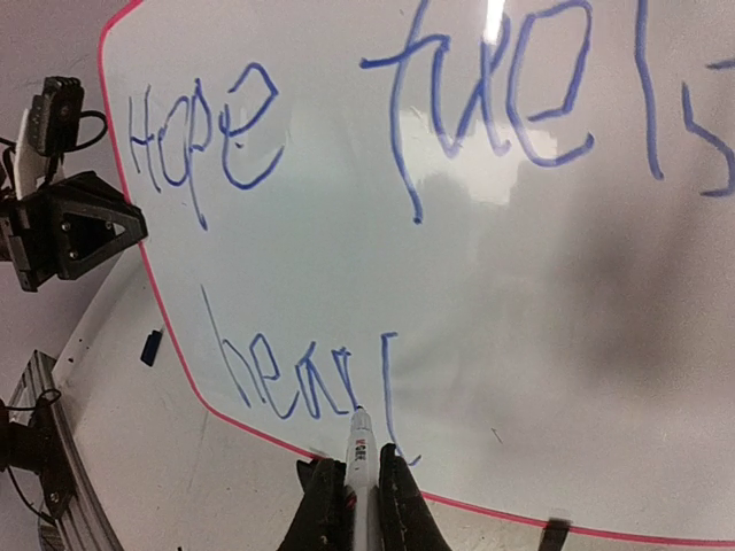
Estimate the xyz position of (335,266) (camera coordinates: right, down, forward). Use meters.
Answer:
(-0.010, -0.004, 0.165)

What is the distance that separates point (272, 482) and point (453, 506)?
0.149m

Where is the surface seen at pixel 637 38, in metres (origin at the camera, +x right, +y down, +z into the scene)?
(0.078, -0.066, 0.077)

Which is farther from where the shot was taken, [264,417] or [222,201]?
[264,417]

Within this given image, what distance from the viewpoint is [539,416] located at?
0.146 metres

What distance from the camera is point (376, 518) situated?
69mm

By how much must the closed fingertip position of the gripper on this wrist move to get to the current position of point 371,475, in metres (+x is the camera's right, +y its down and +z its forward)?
(0.000, -0.008, -0.015)

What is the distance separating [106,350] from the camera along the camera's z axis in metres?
0.463

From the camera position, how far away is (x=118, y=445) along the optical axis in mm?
370

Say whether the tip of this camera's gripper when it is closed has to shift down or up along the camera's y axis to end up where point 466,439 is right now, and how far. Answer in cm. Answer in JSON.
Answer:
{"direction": "down", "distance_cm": 2.6}

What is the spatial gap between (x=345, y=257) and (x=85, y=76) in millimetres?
554

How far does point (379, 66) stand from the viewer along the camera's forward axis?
119 mm

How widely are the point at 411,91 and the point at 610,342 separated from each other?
11.0 centimetres

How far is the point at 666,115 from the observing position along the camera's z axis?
0.082 meters

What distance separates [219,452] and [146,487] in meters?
0.113

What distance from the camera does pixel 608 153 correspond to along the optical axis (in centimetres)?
9.6

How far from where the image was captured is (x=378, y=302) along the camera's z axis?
16.2cm

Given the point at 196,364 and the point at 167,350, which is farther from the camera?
the point at 167,350

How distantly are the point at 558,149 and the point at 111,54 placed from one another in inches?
9.47

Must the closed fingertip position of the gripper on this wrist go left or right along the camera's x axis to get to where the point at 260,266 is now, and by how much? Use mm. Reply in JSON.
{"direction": "left", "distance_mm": 50}

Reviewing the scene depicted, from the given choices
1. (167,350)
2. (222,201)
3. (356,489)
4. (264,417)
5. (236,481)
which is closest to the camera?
(356,489)

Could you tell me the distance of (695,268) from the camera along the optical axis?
94 mm

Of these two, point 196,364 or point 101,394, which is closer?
point 196,364

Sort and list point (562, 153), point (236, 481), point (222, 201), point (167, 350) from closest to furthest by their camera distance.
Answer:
point (562, 153) → point (222, 201) → point (236, 481) → point (167, 350)

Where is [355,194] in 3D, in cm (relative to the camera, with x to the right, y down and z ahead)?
(-0.1, -3.0, 14.6)

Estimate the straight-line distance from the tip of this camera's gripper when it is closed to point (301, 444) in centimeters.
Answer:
16.9

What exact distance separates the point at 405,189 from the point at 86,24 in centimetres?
58.9
